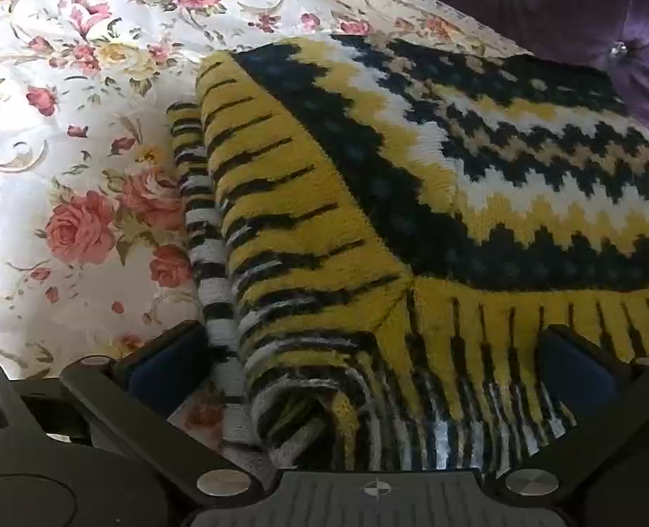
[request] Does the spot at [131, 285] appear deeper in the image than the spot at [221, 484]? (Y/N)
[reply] Y
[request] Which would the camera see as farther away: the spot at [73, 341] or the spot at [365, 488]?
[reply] the spot at [73, 341]
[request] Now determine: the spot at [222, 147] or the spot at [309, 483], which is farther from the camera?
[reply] the spot at [222, 147]
